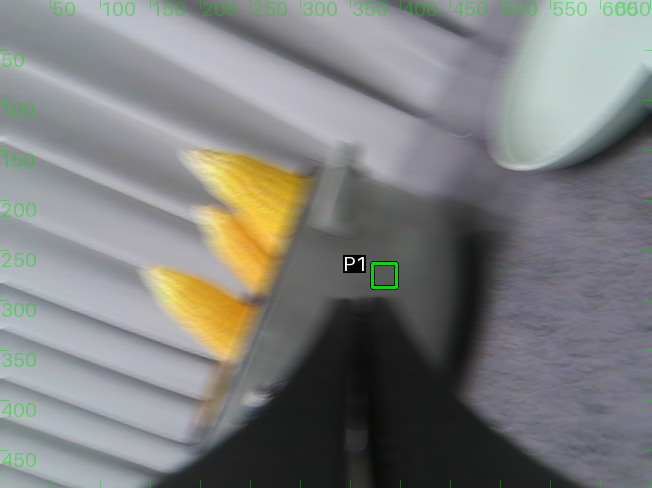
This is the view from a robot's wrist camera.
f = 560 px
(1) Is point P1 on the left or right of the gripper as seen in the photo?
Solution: Right
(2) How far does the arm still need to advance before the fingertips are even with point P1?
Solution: ~20.7 centimetres
